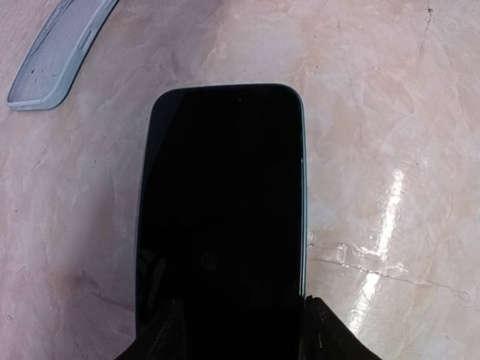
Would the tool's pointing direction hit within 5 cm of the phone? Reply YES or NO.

YES.

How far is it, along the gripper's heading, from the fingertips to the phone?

It's 2.5 cm.

